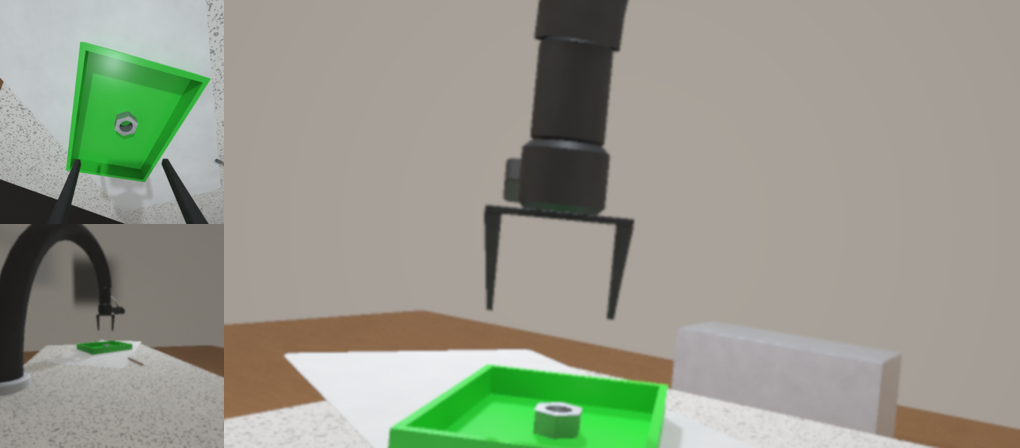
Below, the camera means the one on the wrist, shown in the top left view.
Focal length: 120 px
the camera and the tray at pixel column 134, row 95 more than 40cm apart?
No.
Which is further off, the surface at column 162, row 202 or the surface at column 166, row 54? Use a full sentence.
When the surface at column 162, row 202 and the surface at column 166, row 54 are compared by camera distance, the farther is the surface at column 162, row 202.
Say the depth of the nut at pixel column 127, row 128. Use a full sentence.
From the viewpoint of this photo, the nut at pixel column 127, row 128 is 20.0cm away.
